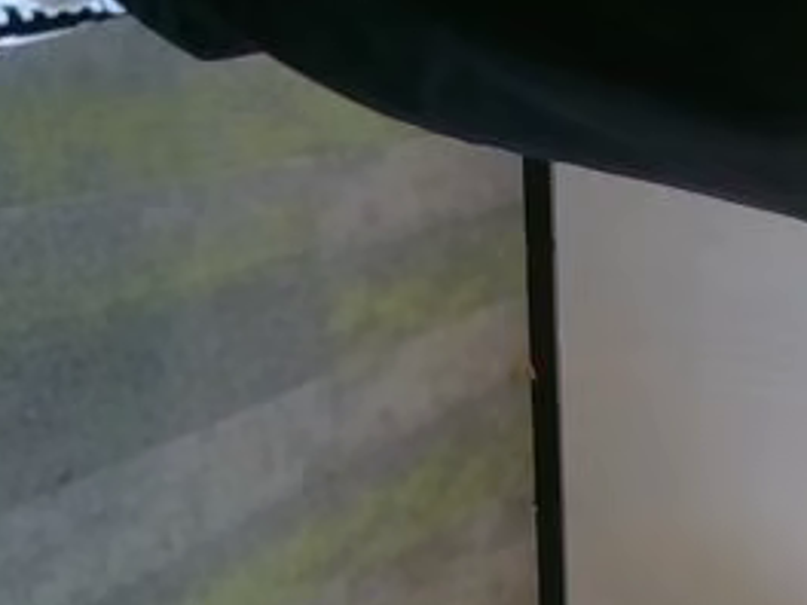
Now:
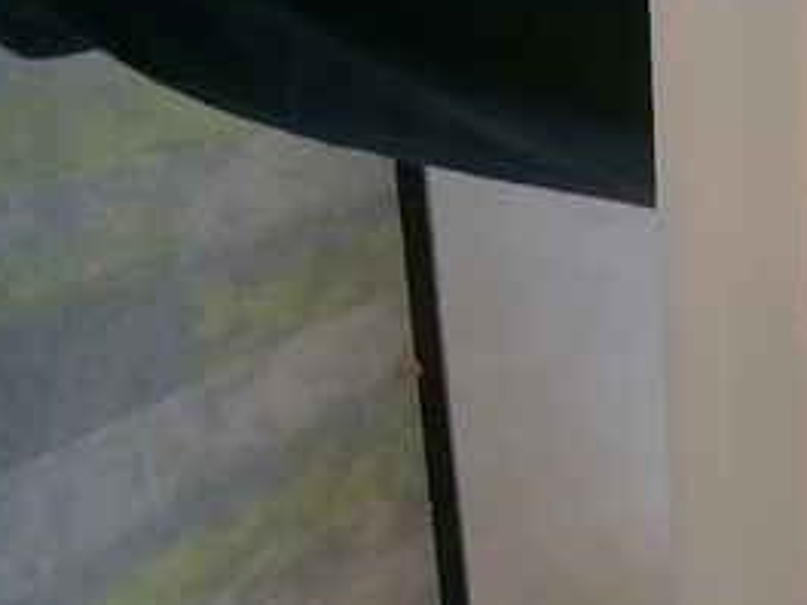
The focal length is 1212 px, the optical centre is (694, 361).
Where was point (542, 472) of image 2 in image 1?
[646, 482]
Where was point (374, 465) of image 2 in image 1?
[485, 465]
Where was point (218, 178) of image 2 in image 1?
[359, 181]
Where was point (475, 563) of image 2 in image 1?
[574, 568]
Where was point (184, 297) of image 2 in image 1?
[321, 293]
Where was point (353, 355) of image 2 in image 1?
[472, 358]
